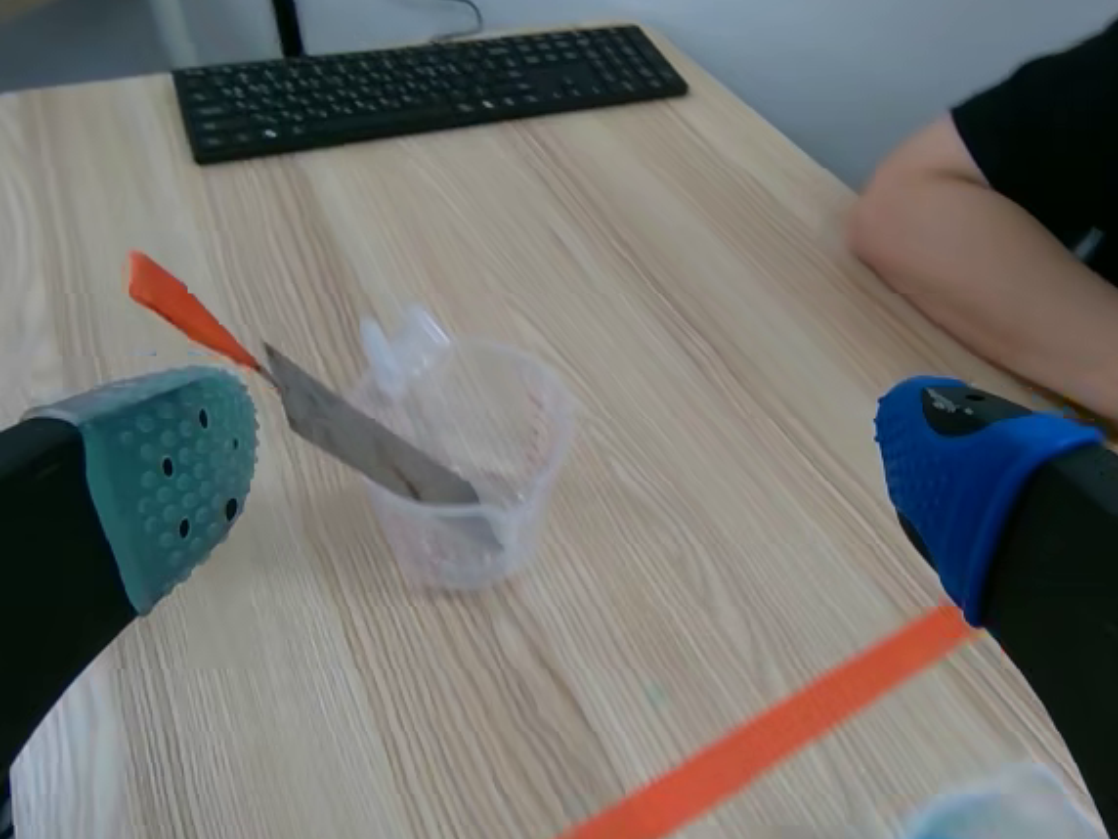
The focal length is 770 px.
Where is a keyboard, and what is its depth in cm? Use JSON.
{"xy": [258, 108], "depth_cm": 57.8}
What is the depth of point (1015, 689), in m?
0.36
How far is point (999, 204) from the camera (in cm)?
48.7
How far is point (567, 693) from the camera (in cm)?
33.0
